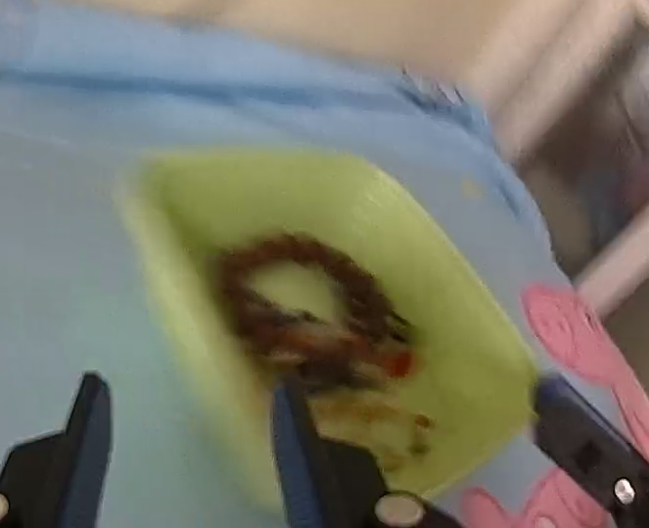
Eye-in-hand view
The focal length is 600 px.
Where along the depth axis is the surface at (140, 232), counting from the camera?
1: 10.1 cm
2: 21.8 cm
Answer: 2
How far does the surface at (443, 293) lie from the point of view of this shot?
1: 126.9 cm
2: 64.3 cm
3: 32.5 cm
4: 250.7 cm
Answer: 3
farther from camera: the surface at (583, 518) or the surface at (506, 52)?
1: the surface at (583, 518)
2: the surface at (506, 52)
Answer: 2
